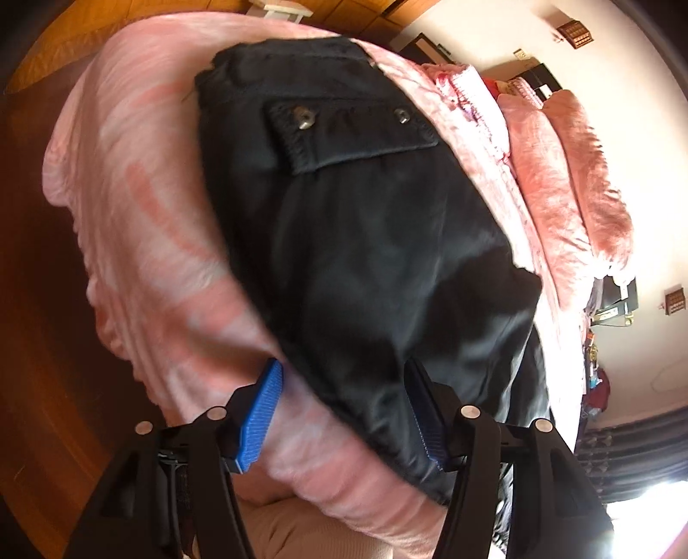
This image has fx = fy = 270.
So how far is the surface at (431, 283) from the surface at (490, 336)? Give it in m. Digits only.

0.06

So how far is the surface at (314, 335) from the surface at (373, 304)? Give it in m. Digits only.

0.03

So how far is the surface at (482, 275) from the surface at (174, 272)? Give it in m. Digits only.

0.18

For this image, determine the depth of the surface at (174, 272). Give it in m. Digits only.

0.10

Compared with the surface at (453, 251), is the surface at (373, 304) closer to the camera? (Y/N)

Y.

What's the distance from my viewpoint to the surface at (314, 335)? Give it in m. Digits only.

0.11

